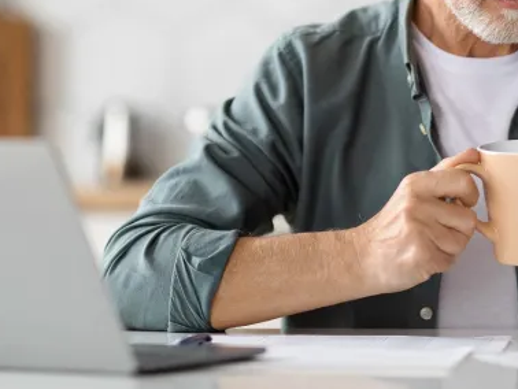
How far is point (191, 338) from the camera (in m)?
1.141
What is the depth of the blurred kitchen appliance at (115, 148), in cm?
277.7
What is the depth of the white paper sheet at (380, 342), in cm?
113.4
